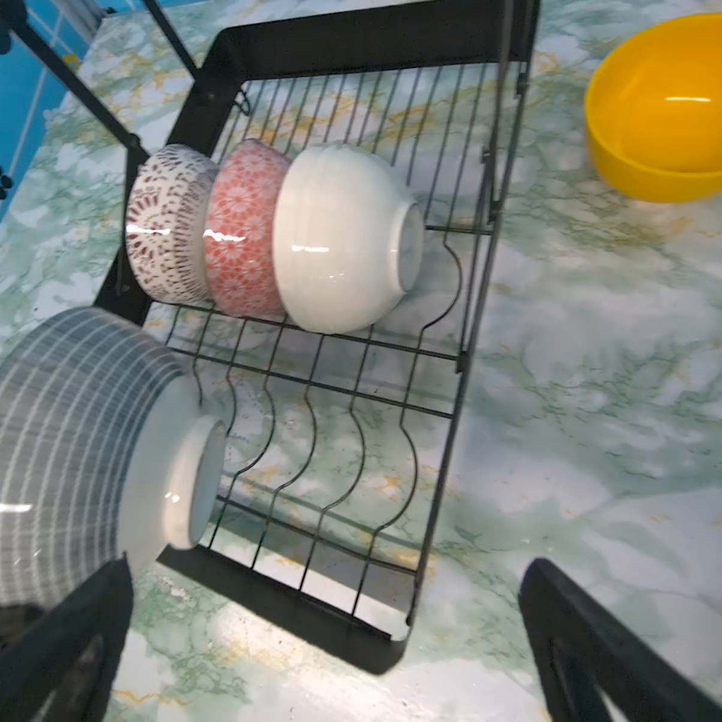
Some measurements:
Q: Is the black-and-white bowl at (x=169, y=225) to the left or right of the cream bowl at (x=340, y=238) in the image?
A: Left
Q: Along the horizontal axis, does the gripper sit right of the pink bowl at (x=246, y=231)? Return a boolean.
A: True
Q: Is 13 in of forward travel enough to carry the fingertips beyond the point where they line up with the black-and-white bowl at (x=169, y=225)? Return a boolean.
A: True
